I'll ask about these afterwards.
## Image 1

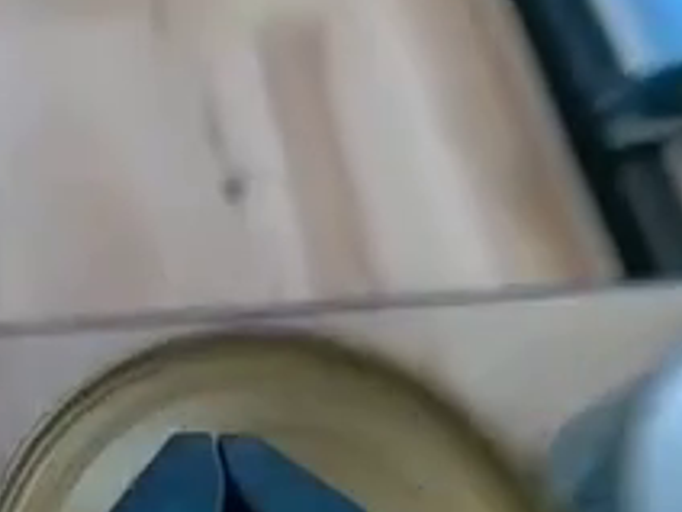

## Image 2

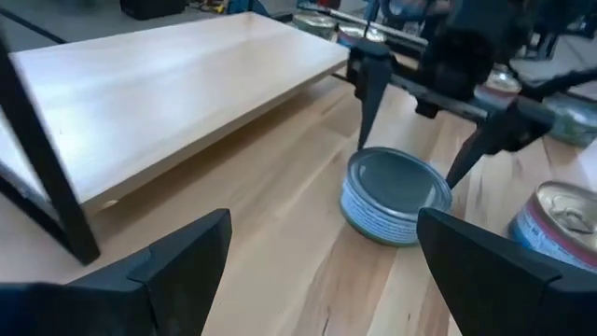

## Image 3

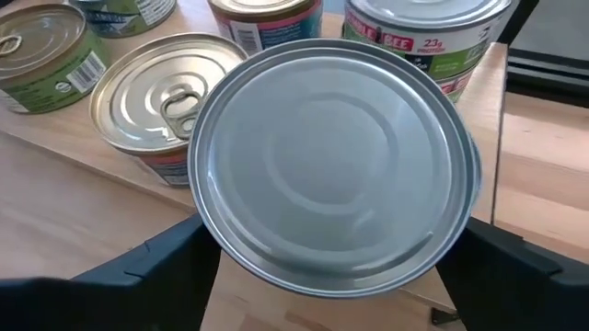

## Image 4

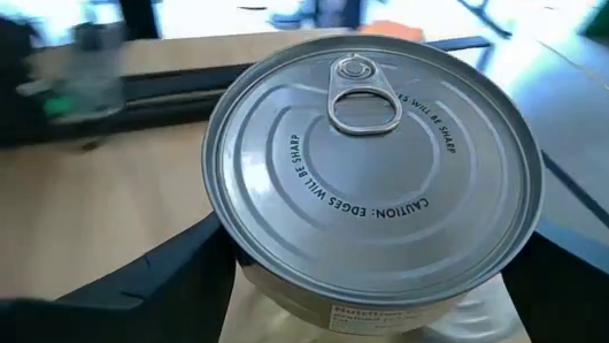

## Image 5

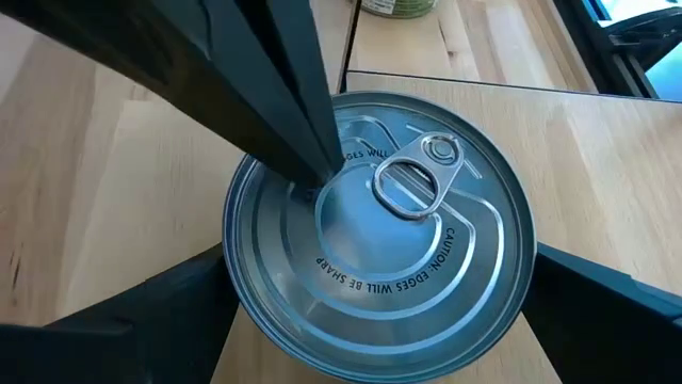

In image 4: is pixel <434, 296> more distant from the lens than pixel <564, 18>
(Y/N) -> N
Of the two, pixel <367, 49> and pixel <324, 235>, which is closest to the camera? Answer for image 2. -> pixel <324, 235>
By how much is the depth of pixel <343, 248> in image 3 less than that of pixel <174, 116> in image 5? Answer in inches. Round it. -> 4 inches
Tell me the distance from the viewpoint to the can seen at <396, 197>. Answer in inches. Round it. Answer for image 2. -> 9 inches
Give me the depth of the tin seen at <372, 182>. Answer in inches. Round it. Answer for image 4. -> 3 inches
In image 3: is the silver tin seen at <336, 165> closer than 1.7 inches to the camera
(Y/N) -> N
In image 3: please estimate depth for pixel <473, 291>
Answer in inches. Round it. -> 3 inches
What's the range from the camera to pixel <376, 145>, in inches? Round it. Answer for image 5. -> 4 inches
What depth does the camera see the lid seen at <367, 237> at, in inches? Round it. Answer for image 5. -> 4 inches
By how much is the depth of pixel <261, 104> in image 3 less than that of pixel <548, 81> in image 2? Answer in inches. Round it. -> 17 inches
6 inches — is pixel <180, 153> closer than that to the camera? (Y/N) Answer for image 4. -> N
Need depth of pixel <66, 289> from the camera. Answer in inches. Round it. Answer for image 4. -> 11 inches
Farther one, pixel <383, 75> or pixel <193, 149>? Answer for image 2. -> pixel <383, 75>
